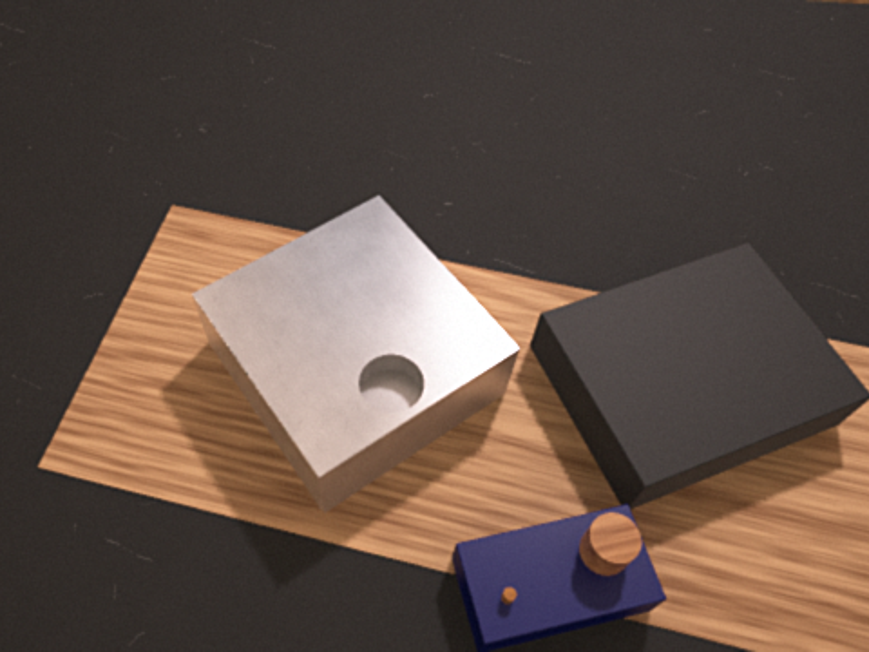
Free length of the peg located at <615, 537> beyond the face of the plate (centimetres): 2.3cm
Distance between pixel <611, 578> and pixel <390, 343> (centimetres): 17.3cm
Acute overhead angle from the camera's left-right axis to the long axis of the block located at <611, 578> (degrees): 15 deg
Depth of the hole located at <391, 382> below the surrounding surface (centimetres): 1.8cm
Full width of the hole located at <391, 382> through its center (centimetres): 3.7cm
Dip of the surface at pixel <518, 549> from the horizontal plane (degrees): 0 deg
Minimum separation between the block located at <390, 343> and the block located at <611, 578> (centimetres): 6.3cm
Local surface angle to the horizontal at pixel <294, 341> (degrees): 0 deg
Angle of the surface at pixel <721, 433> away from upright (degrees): 90 deg
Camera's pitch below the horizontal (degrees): 58 deg
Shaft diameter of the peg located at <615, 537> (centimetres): 2.6cm
